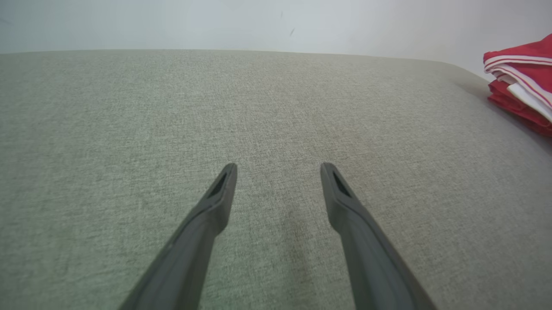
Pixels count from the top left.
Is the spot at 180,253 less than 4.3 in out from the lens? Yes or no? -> yes
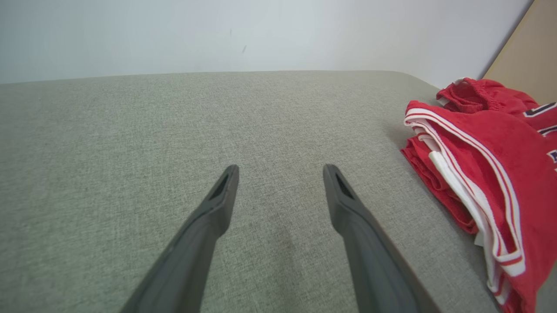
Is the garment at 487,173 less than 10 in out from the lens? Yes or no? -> yes
